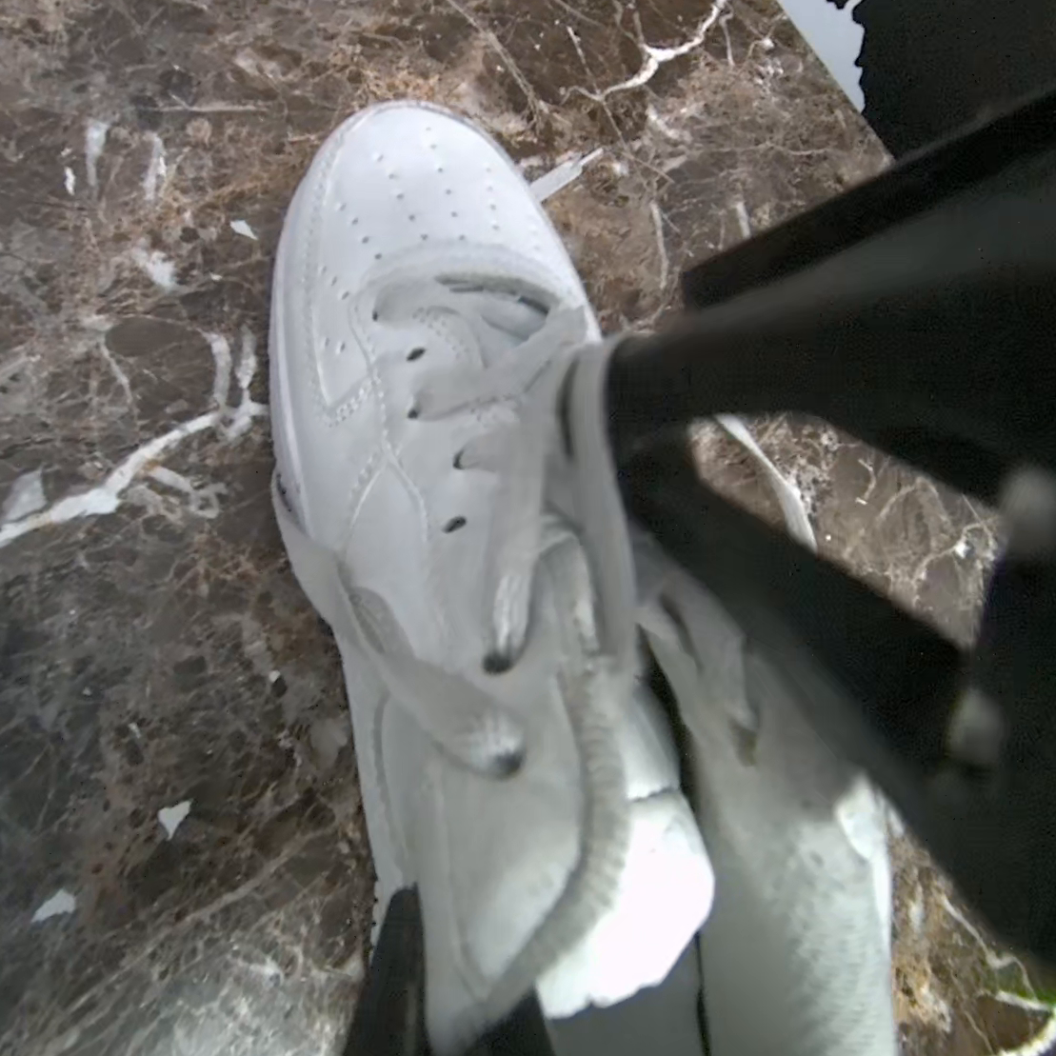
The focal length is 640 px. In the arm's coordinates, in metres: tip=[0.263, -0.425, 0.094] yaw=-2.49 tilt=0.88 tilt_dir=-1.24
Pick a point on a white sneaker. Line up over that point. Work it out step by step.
White sneaker: pixel (452, 523)
Spot straight below the gripper: (433, 914)
Gap right in the image ~ -0.001 m
Gap up in the image ~ 0.053 m
Image right, in the arm's axes = (cos(yaw), sin(yaw)) = (cos(-2.49), sin(-2.49)) = (-0.795, -0.606)
Image up, in the arm's axes = (-sin(yaw), cos(yaw)) = (0.606, -0.795)
Move = gap right * image right + gap up * image up = -0.001 * (-0.795, -0.606) + 0.053 * (0.606, -0.795) = (0.033, -0.042) m
Target = tip + move = (0.263, -0.425) + (0.033, -0.042) = (0.296, -0.467) m
Length of the move = sqrt(0.033**2 + (-0.042)**2) = 0.053 m
Lined up already (within 0.02 m)? 0.053 >= 0.02, so no
